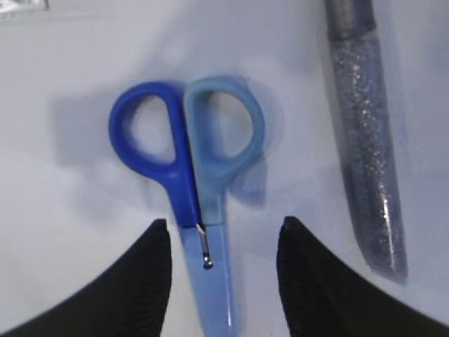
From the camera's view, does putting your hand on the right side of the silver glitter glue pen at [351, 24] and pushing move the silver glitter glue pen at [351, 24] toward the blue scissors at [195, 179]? yes
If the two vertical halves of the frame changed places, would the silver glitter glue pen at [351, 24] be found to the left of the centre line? yes
